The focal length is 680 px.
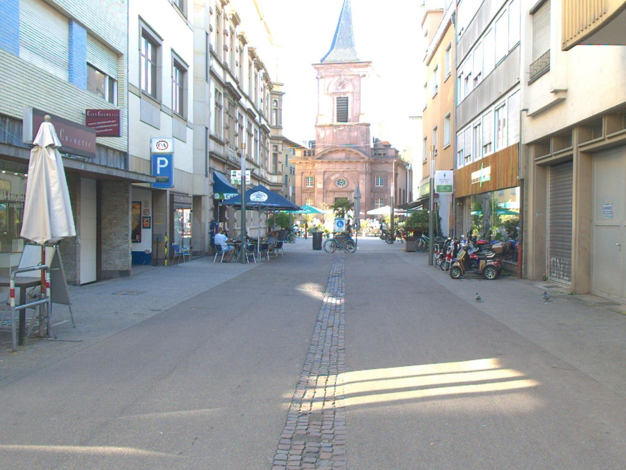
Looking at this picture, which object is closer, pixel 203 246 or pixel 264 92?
pixel 203 246

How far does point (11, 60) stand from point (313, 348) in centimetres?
789

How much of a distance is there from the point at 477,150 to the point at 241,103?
59.2 ft

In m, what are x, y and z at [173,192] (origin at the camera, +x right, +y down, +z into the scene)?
(-5.08, -1.49, 25.01)

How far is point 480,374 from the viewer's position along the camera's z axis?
23.1 ft

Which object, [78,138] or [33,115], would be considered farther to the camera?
[78,138]

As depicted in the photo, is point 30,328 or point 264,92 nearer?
point 30,328

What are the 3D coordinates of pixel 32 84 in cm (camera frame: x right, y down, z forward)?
(-545, -278, 1341)

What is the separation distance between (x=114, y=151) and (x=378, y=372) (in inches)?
517

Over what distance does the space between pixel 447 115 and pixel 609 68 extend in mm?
21584

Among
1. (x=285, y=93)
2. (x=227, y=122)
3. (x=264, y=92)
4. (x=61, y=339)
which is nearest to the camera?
(x=61, y=339)

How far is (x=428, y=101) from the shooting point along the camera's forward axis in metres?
41.9

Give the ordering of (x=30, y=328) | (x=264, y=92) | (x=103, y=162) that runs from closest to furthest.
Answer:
(x=30, y=328) < (x=103, y=162) < (x=264, y=92)

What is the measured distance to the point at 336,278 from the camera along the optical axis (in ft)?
66.5

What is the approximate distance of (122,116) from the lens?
15980 mm

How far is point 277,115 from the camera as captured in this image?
57887 millimetres

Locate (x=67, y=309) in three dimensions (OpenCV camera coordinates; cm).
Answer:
(-417, 121, 1170)

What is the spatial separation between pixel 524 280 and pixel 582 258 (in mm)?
3566

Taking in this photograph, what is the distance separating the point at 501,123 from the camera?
872 inches

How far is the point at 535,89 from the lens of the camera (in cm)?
1753

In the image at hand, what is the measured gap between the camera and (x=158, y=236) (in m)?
23.9

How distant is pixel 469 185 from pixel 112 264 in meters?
14.8

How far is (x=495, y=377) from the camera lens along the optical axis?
6978mm
